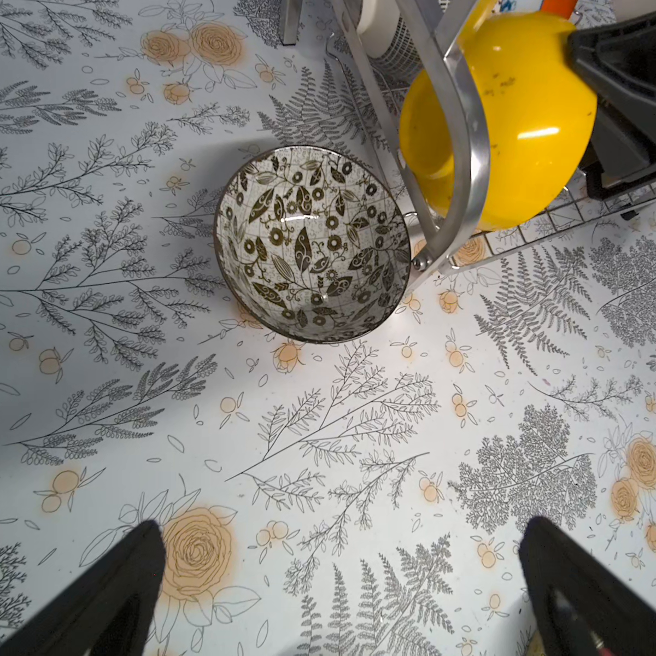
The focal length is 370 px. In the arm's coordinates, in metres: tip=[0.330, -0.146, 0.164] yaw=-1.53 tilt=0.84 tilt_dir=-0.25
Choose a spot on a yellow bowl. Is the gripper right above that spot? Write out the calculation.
Yellow bowl: at (539, 103)
Going straight down, the gripper lands at: (268, 491)
Gap right in the picture ≈ 0.098 m
Gap up in the picture ≈ 0.163 m
Picture right, in the arm's axes = (cos(yaw), sin(yaw)) = (cos(-1.53), sin(-1.53)) = (0.041, -0.999)
Picture up, in the arm's axes = (-sin(yaw), cos(yaw)) = (0.999, 0.041)
Move = gap right · picture right + gap up · picture up = 0.098 · (0.041, -0.999) + 0.163 · (0.999, 0.041) = (0.167, -0.091) m
New position = tip + move = (0.330, -0.146) + (0.167, -0.091) = (0.497, -0.237) m
Distance to move = √(0.167² + (-0.091)²) = 0.190 m
Lined up (within 0.02 m)? 0.190 ≥ 0.02, so no
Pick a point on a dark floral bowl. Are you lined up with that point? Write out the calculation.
Dark floral bowl: at (309, 226)
Going straight down, the gripper lands at: (268, 491)
Gap right in the picture ≈ 0.018 m
Gap up in the picture ≈ 0.165 m
Picture right, in the arm's axes = (cos(yaw), sin(yaw)) = (cos(-1.53), sin(-1.53)) = (0.041, -0.999)
Picture up, in the arm's axes = (-sin(yaw), cos(yaw)) = (0.999, 0.041)
Move = gap right · picture right + gap up · picture up = 0.018 · (0.041, -0.999) + 0.165 · (0.999, 0.041) = (0.166, -0.011) m
New position = tip + move = (0.330, -0.146) + (0.166, -0.011) = (0.496, -0.157) m
Distance to move = √(0.166² + (-0.011)²) = 0.166 m
Lined up (within 0.02 m)? 0.166 ≥ 0.02, so no
